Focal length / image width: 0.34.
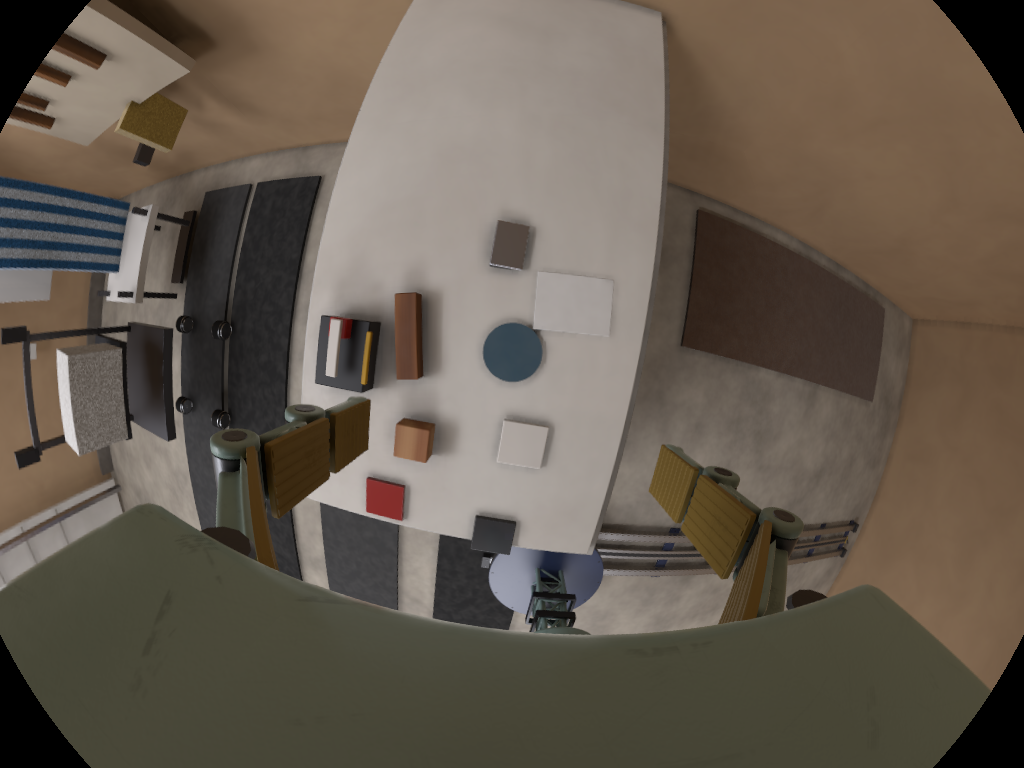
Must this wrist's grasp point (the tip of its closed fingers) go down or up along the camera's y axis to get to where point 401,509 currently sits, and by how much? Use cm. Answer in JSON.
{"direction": "down", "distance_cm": 18.2}

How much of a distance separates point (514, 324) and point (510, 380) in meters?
0.09

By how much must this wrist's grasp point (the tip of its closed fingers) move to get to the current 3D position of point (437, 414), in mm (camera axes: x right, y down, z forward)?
(-120, 10, 342)

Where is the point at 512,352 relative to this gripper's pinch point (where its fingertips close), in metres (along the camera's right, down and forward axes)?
(-0.001, -0.086, 0.318)

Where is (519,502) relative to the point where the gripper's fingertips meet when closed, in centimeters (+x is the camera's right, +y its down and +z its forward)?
(1.1, 16.3, 36.3)

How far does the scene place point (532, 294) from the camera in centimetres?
50.8

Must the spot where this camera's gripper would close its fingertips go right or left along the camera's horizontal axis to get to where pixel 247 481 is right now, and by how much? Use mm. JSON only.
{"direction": "left", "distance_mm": 78}

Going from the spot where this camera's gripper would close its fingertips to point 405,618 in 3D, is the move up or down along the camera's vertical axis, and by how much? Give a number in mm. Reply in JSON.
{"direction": "up", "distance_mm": 16}

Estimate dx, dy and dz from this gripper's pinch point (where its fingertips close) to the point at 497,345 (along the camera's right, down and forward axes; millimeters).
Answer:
(-23, -96, 317)

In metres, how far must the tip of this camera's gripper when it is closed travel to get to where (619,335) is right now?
0.38

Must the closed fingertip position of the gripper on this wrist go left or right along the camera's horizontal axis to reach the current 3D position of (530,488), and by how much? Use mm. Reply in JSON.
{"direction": "right", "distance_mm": 30}

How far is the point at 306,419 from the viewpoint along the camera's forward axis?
139 mm

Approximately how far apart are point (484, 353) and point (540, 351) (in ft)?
0.28

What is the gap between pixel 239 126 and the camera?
921 millimetres

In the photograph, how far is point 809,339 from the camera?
1.34 m

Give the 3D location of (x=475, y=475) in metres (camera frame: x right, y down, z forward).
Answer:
(-0.060, 0.151, 0.553)

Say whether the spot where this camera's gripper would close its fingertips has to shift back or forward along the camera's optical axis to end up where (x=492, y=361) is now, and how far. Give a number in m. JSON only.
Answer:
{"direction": "forward", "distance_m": 0.321}

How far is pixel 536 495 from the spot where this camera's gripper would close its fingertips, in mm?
393

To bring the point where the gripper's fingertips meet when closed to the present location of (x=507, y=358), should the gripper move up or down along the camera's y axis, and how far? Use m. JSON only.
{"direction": "up", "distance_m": 0.077}

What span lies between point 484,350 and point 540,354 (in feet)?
0.28
